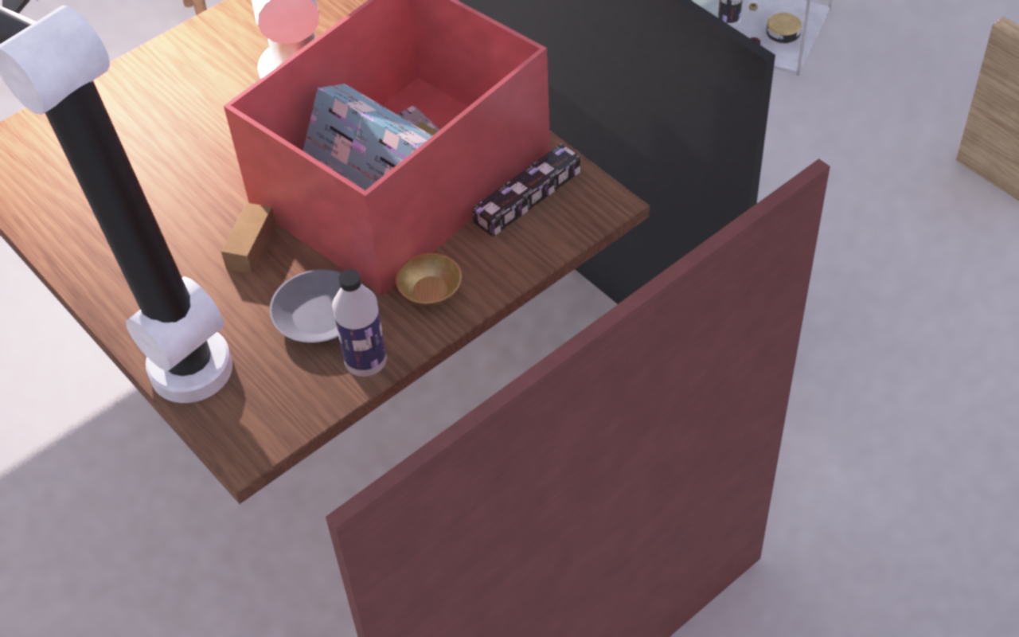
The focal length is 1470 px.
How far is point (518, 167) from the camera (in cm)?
238.4
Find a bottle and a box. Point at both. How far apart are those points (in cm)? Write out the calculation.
Bottle: at (359, 326), depth ≈ 206.8 cm
Box: at (526, 189), depth ≈ 233.2 cm
Gap across the image ≈ 32.0 cm
Depth gap = 233.2 - 206.8 = 26.4 cm
Distance = √(gap across the image² + depth gap²) = √(32.0² + 26.4²) = 41.5 cm
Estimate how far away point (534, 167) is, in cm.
236.2
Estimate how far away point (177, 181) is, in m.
2.429
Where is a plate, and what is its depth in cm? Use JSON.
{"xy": [306, 306], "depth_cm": 224.3}
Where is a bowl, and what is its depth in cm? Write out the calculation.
Location: (428, 279)
Edges: (396, 279), (461, 279)
Size in pixels = 461 - 396 = 65 px
Physical size ≈ 10.0 cm
Depth = focal length × physical size / size in pixels = 1470 × 10.0 / 65 = 226.2 cm
